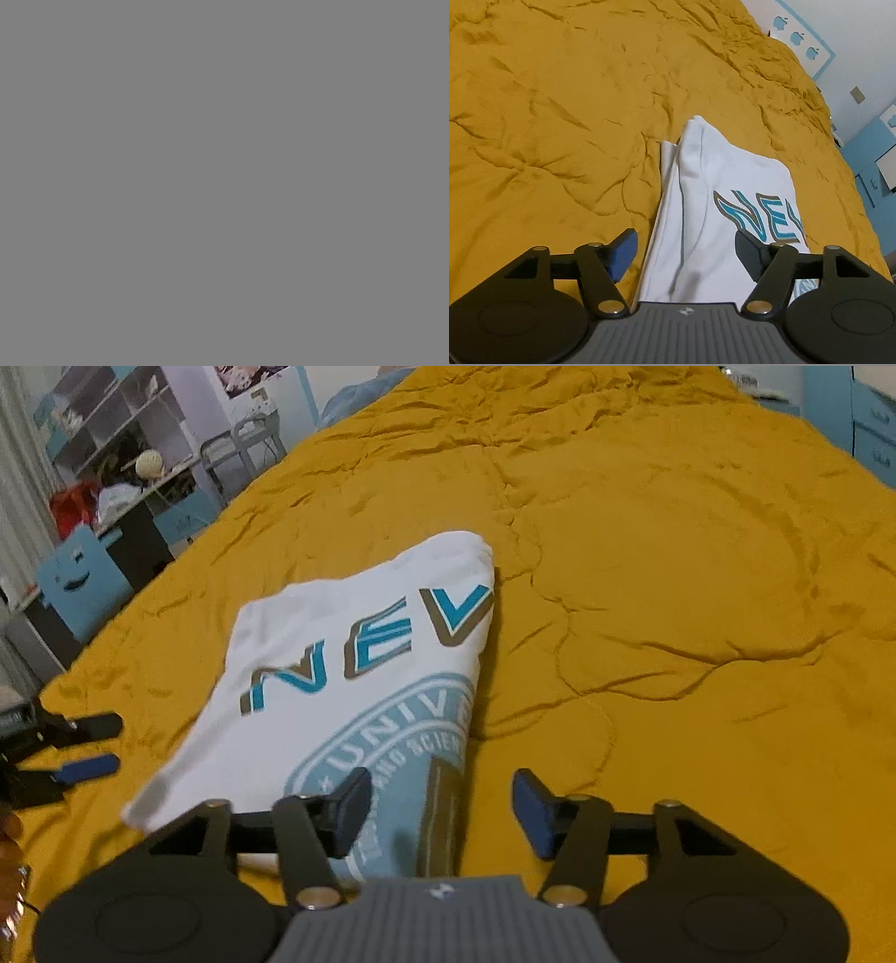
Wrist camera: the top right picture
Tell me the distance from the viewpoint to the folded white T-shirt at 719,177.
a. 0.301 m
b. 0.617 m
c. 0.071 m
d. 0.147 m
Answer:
a. 0.301 m
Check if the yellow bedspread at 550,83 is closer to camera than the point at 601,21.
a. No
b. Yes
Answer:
b. Yes
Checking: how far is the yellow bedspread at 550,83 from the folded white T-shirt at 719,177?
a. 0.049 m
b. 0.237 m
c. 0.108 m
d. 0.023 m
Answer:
b. 0.237 m
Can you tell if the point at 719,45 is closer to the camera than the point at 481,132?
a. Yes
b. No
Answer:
b. No
